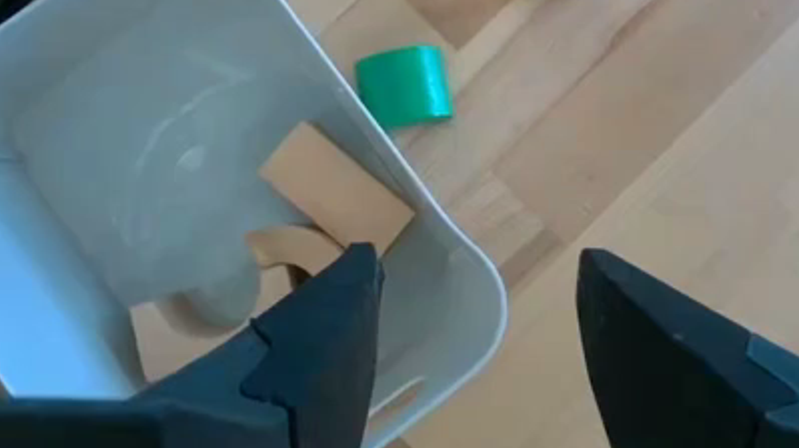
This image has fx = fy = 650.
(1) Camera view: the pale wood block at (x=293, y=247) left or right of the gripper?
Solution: Left.
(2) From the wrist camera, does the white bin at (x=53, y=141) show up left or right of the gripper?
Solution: Left.
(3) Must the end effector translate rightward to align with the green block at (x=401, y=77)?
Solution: No.
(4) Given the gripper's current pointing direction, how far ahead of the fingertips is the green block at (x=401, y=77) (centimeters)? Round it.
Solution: Roughly 17 cm.
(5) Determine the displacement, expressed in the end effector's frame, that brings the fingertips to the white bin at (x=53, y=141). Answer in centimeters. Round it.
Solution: 17 cm to the left, 3 cm down, 17 cm forward.
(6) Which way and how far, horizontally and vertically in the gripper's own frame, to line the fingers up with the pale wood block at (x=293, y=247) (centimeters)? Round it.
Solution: 6 cm to the left, 5 cm down.
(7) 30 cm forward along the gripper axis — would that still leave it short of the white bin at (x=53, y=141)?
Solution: No.
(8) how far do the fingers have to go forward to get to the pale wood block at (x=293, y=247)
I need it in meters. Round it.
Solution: Roughly 0.12 m.
